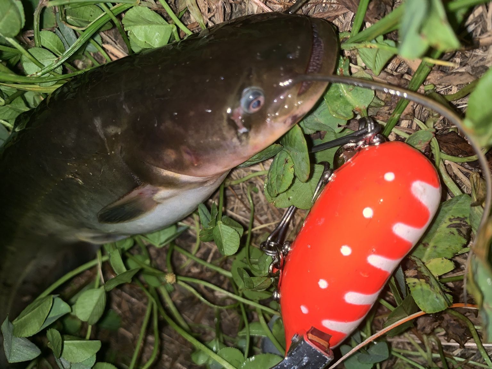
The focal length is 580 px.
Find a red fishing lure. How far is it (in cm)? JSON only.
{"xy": [356, 238], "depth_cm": 17.7}
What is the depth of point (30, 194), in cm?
22.4
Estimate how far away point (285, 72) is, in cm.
17.7
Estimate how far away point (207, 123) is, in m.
0.186
